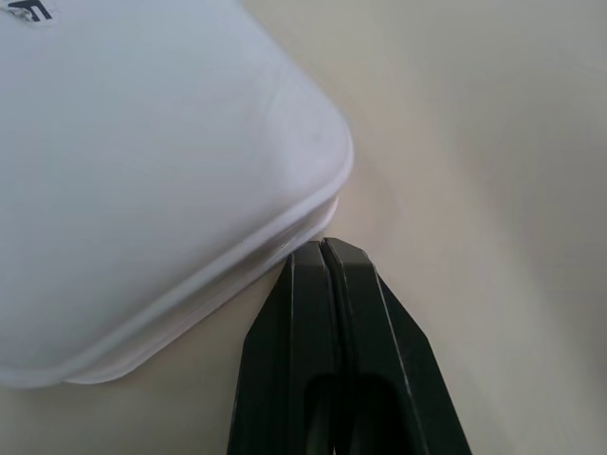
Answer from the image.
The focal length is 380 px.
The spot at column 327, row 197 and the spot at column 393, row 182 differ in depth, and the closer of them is the spot at column 327, row 197.
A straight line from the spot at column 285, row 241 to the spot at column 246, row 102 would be 0.034 m long.
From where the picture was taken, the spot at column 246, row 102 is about 0.087 m away.
